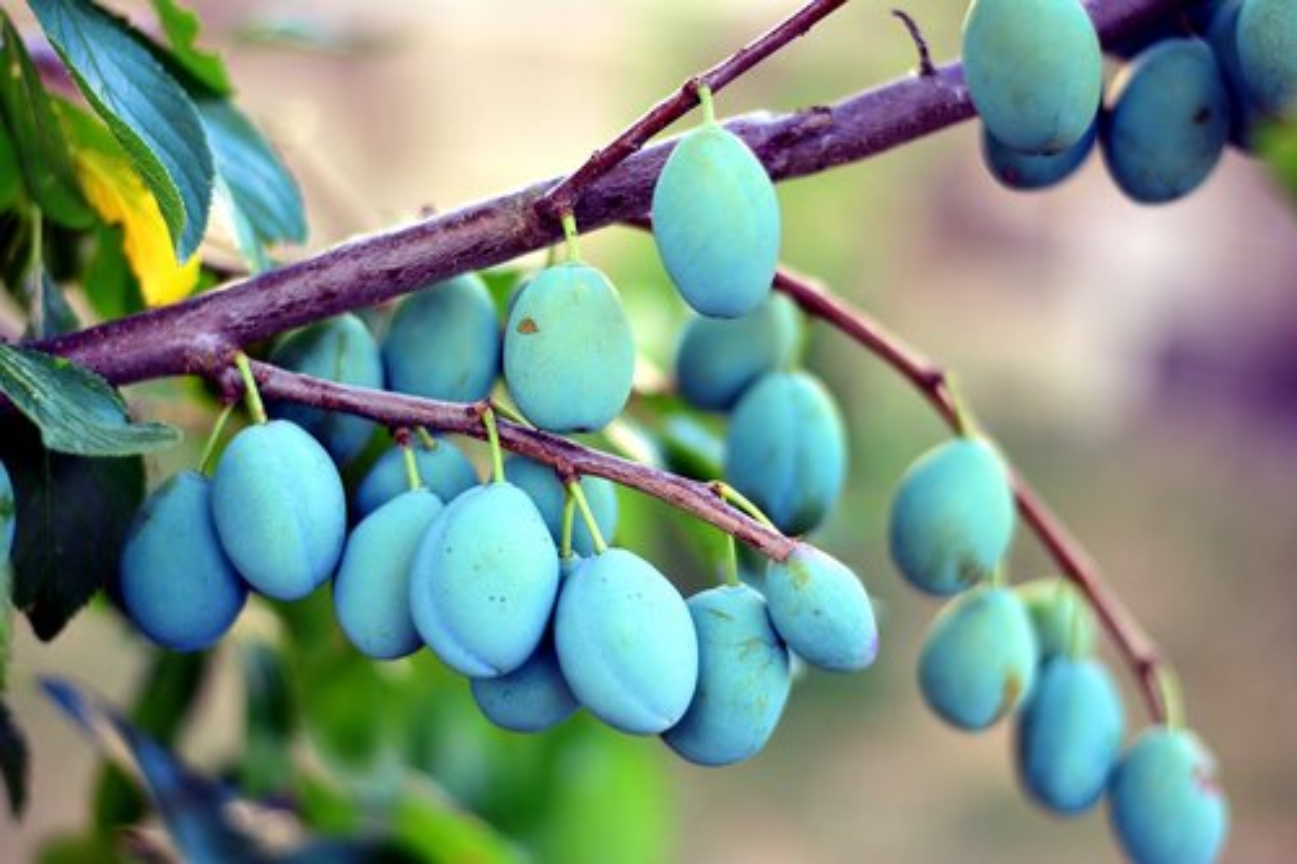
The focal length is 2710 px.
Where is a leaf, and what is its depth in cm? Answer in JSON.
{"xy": [128, 208], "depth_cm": 54.0}
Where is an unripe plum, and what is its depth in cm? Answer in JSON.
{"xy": [717, 221], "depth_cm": 43.6}
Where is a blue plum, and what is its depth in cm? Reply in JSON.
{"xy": [483, 579], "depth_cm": 43.6}
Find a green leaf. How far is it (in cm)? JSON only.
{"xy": [252, 182], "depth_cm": 54.6}
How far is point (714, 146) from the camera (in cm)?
43.9
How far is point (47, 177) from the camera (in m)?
0.526
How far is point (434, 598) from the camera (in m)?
0.444
